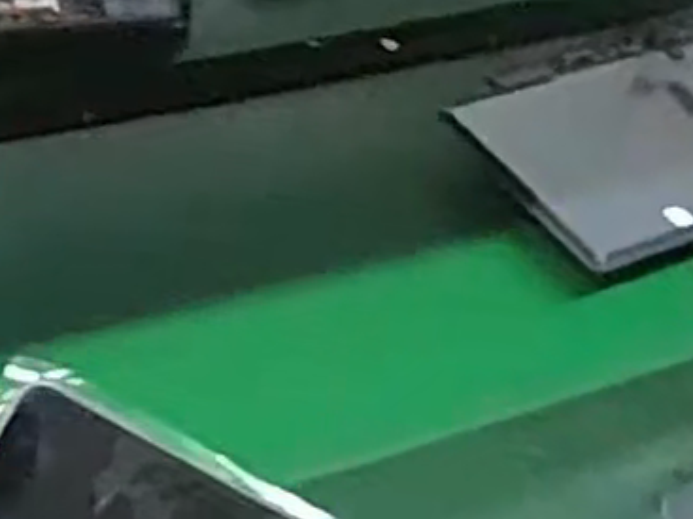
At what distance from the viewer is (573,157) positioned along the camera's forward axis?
0.838m

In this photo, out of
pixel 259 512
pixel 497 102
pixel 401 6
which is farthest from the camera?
pixel 401 6

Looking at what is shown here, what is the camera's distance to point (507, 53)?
91.4 cm

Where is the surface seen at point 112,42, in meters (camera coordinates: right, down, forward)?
(-0.158, -0.147, 0.878)

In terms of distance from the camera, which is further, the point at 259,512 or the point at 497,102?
the point at 497,102

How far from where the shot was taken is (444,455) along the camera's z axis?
672mm

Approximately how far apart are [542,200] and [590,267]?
5.0 cm

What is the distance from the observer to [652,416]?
0.696 m

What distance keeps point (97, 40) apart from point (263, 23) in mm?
130

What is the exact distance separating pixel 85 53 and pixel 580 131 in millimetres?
326

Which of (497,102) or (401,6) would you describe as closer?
(497,102)

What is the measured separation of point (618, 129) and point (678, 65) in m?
0.096

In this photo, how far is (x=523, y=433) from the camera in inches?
26.90

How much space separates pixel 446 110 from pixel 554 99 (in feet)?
0.244

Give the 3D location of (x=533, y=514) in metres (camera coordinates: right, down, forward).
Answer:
(0.089, 0.122, 0.656)

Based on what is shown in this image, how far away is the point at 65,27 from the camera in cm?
86.6

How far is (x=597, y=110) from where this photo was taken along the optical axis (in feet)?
2.899

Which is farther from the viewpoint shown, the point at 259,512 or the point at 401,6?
the point at 401,6

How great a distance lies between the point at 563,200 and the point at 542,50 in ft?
0.543

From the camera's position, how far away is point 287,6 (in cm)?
95.9

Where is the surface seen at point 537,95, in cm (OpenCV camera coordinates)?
(12.3, -10.8, 88.1)

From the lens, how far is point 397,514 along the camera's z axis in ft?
2.114

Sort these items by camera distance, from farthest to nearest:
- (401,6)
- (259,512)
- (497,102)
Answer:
(401,6), (497,102), (259,512)
